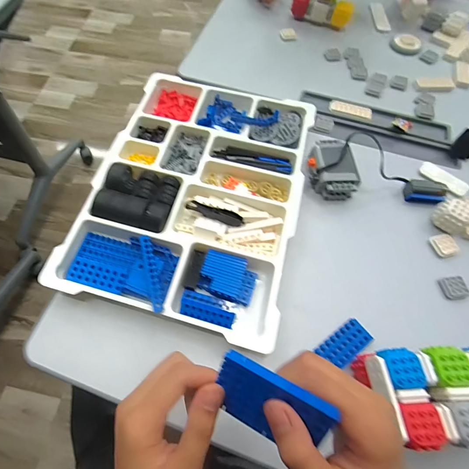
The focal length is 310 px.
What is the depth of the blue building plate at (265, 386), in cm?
19.3
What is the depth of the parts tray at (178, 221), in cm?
42.3
